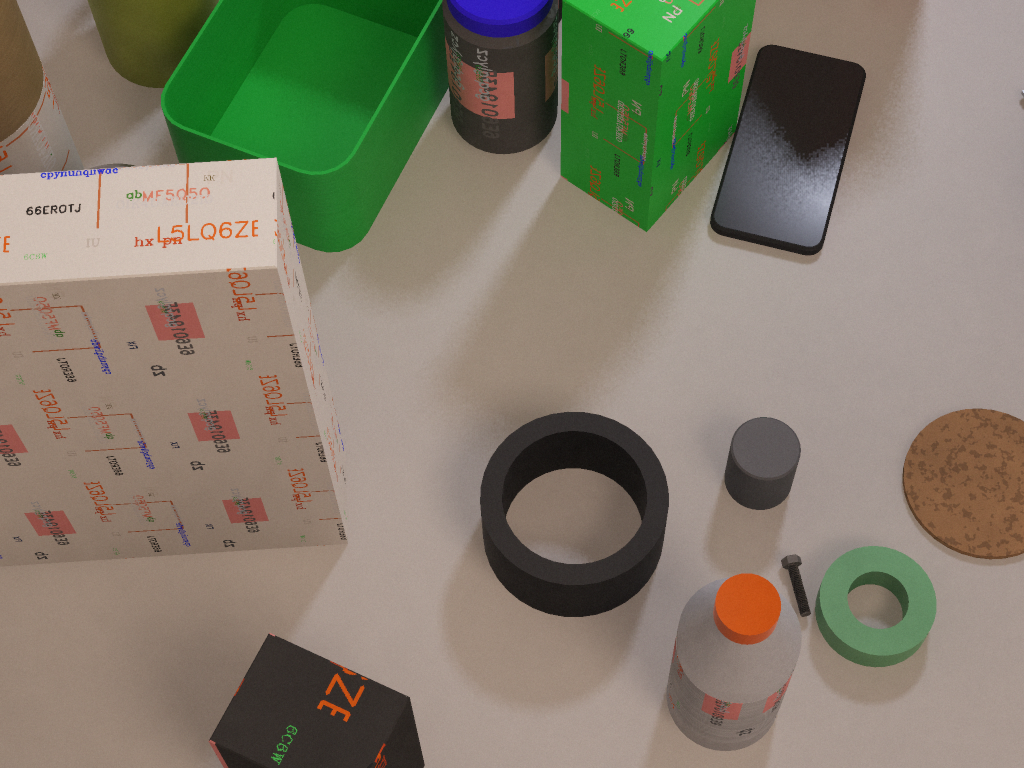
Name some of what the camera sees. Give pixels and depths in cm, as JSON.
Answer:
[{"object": "bottle", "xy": [732, 662], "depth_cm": 85.6}, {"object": "phone", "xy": [788, 150], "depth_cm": 110.9}]

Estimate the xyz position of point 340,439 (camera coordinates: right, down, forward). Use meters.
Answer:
(-0.093, 0.030, 1.002)

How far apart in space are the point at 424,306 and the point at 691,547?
213 millimetres

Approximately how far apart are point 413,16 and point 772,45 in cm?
22.4

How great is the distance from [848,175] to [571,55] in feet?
0.688

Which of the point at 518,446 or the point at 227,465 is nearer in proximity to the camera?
the point at 227,465

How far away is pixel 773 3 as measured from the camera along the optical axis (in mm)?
1170

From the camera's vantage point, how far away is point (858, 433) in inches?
40.63

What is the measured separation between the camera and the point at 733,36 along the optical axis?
101.7cm

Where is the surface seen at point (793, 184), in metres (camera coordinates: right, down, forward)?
(0.168, -0.119, 1.098)

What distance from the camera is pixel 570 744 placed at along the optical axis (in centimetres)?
95.4

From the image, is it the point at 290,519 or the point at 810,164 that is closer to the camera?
the point at 290,519

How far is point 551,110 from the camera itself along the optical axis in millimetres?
1103

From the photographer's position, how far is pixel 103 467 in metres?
0.900

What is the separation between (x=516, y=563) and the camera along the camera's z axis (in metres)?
0.949

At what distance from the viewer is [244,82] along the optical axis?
1146mm

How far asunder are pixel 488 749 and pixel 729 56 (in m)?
0.403

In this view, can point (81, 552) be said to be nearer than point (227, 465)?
No
